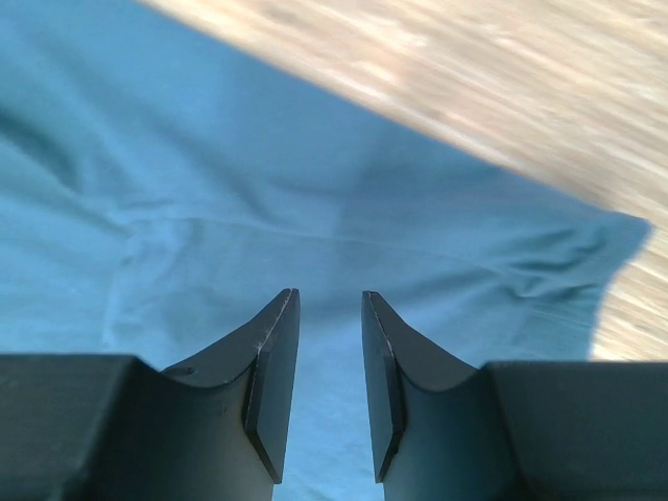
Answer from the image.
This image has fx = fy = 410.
The distance between the lens and the spot at pixel column 176, row 228 is twenty-three centimetres.
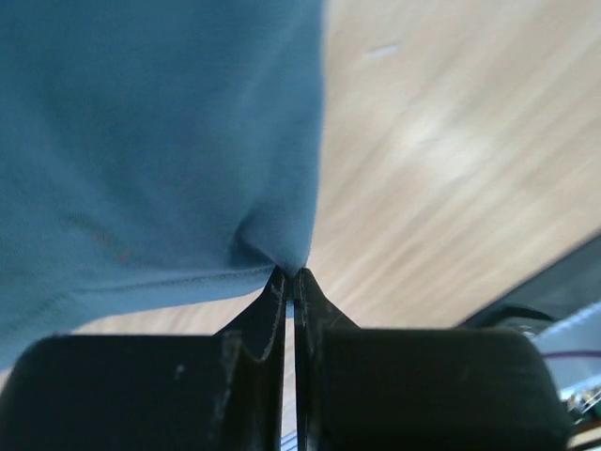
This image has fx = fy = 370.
The distance between the lens and the spot at pixel column 123, row 117 is ten centimetres.
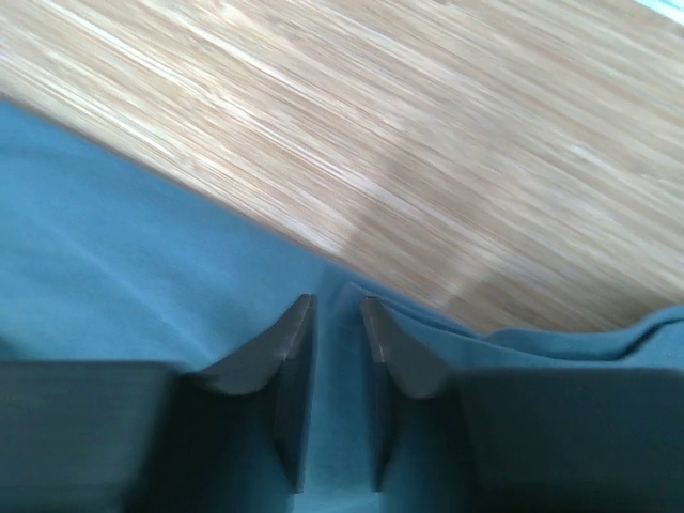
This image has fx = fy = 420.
The distance between the lens and the spot at pixel column 180, row 336 is eighteen centimetres.
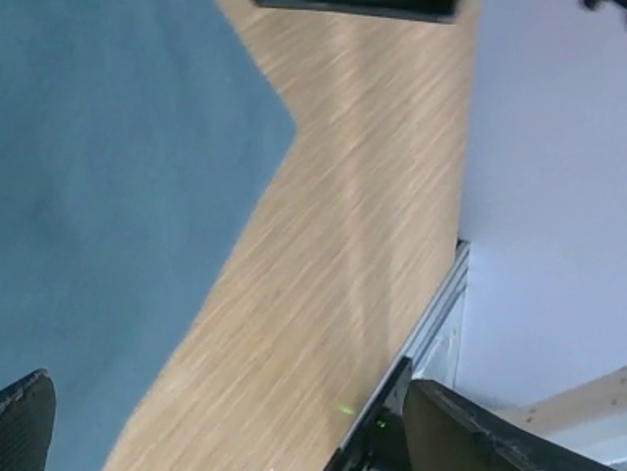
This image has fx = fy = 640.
The distance between the lens and the spot at pixel column 548, row 26 is sixty-eight centimetres.
